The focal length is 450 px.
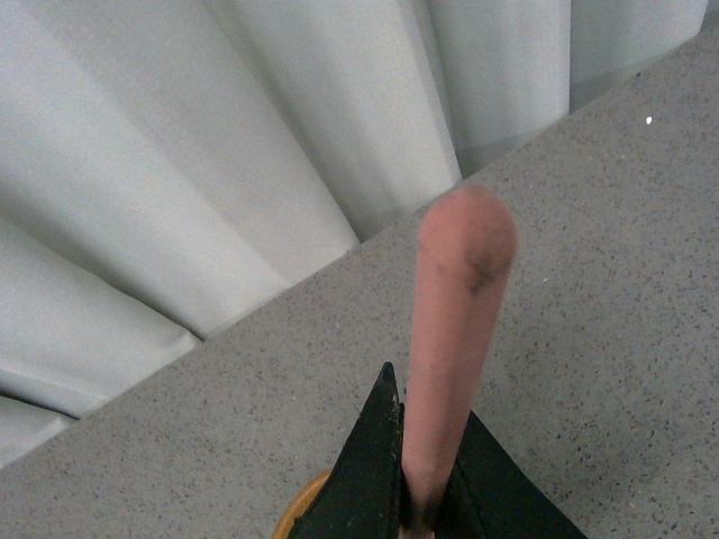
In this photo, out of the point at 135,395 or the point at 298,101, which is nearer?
the point at 298,101

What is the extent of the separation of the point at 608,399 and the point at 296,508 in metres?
0.20

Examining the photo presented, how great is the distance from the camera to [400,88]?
30.2 centimetres

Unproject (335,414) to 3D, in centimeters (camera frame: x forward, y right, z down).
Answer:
(31.6, -1.7, 9.9)

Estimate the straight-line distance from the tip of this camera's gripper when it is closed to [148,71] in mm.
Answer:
209

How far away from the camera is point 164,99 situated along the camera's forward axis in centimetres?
23.5

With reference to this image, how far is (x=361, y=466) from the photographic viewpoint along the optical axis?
68 mm

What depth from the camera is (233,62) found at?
25.4 cm

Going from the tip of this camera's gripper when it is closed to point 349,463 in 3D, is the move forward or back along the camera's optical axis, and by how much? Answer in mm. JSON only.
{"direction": "back", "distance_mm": 32}

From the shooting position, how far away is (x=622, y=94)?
36.8 centimetres

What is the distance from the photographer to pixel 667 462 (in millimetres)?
237

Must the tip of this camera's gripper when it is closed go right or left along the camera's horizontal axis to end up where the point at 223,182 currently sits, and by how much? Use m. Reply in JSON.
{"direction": "left", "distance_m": 0.096}

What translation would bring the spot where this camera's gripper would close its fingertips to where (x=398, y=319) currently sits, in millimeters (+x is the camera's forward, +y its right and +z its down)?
(235, 21, 11)

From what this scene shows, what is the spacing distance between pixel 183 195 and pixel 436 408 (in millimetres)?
265

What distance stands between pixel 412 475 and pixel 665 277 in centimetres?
28.5

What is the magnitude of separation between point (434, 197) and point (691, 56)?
236mm

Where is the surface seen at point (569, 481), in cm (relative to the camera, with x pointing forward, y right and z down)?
(24.9, 11.7, 11.6)

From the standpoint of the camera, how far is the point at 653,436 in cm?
24.5

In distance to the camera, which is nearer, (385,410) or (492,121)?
(385,410)

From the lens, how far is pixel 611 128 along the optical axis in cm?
35.6

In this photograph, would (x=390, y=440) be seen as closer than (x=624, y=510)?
Yes

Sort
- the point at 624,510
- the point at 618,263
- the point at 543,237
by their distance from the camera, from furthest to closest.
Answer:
the point at 543,237 > the point at 618,263 > the point at 624,510

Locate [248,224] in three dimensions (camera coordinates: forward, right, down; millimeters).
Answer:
(319, -79, -36)

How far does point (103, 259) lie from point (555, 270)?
32.5cm

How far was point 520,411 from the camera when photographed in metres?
0.28

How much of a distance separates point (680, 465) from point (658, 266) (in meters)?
0.12

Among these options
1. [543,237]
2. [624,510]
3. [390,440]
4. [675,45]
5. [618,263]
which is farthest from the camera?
[675,45]
